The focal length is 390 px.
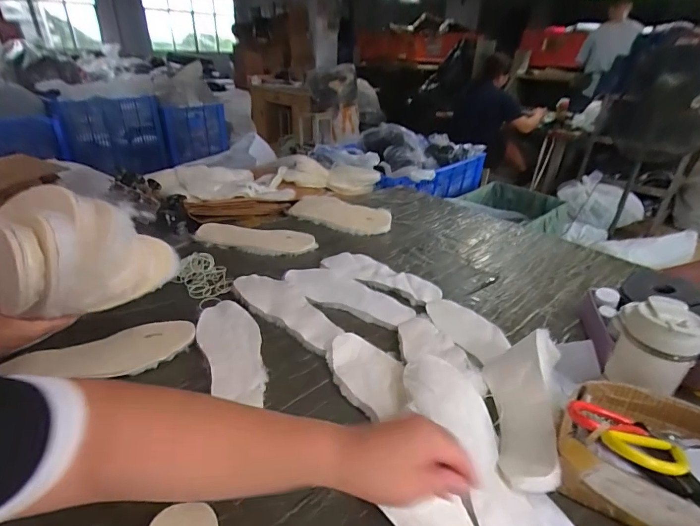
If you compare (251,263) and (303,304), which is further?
(251,263)

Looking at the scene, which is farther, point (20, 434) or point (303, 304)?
point (303, 304)

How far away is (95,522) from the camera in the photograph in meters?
0.382

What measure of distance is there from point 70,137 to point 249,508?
2.495 meters

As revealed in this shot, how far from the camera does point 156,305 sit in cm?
70.0

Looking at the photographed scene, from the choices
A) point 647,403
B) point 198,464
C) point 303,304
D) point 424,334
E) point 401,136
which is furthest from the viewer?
point 401,136

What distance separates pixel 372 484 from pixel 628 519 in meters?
0.306

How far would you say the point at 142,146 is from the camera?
2429mm

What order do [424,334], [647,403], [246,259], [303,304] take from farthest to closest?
[246,259], [303,304], [424,334], [647,403]

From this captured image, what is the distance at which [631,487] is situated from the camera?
1.240ft

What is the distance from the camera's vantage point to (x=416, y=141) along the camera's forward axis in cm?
178.7

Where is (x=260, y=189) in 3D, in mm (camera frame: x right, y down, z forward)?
(-264, -215, 1136)

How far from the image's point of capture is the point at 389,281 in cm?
80.0

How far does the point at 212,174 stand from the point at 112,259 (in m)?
0.804

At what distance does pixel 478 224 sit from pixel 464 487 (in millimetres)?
850

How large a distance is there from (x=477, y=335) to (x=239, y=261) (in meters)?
0.546

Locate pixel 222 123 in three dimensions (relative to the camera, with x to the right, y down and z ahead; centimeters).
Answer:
(-88.0, -96.3, 267.0)

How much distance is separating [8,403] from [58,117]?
255.2cm

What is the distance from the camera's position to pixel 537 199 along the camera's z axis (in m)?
1.552

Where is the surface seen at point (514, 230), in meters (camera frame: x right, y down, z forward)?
(0.451, -0.090, 1.058)

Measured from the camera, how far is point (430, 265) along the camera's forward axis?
89.5 cm

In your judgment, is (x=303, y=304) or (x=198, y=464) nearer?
(x=198, y=464)

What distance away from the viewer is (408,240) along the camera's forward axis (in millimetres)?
1002
